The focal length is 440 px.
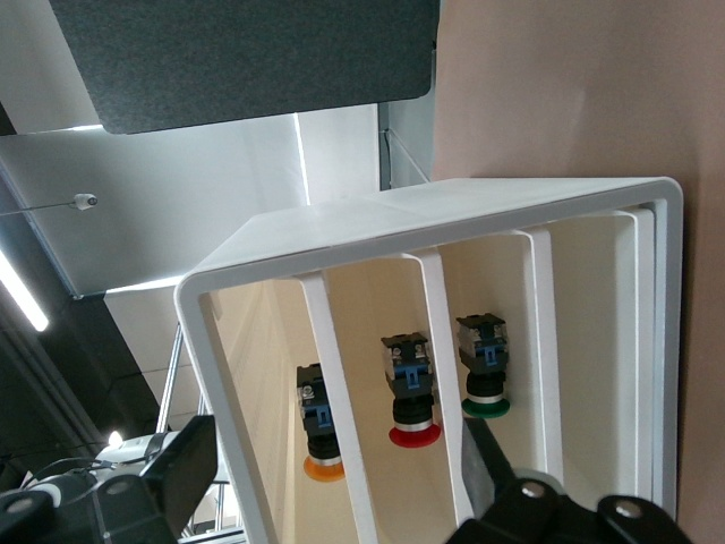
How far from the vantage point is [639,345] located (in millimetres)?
287

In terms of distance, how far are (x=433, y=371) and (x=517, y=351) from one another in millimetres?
74

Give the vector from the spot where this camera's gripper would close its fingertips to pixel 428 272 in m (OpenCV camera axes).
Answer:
(0.046, -0.065, 0.084)

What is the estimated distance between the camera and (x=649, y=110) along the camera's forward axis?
27.7cm

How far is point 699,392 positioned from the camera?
0.900 ft

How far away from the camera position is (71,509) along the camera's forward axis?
104mm

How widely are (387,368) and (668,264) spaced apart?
19.3 centimetres

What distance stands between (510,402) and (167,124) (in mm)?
2805

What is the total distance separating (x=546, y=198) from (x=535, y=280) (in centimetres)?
4.9

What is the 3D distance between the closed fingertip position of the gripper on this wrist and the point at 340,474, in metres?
0.160

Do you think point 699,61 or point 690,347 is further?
point 690,347

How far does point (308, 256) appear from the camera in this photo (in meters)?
0.226

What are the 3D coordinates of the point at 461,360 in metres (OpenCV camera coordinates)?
(0.079, 0.069, 0.362)

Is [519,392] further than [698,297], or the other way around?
[519,392]

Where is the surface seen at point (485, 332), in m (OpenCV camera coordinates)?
(0.092, 0.043, 0.338)

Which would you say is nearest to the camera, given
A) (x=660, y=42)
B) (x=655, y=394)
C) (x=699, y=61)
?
(x=699, y=61)

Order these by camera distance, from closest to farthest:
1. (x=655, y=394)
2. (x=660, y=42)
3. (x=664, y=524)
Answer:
1. (x=664, y=524)
2. (x=660, y=42)
3. (x=655, y=394)

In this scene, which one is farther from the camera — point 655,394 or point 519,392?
point 519,392

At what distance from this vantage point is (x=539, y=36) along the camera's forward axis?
377mm

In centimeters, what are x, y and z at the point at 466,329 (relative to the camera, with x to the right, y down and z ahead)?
(7.9, 4.1, 34.6)

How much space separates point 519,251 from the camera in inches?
11.28

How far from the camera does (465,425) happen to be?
0.474 ft

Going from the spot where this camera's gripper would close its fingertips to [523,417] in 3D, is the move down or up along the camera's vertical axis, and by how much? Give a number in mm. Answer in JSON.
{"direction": "down", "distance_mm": 44}

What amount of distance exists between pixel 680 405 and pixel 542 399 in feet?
0.316

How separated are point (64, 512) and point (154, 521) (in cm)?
3.4

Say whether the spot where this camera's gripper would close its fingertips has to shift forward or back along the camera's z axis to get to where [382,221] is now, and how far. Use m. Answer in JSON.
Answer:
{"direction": "forward", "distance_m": 0.107}

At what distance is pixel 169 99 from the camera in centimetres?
253.5
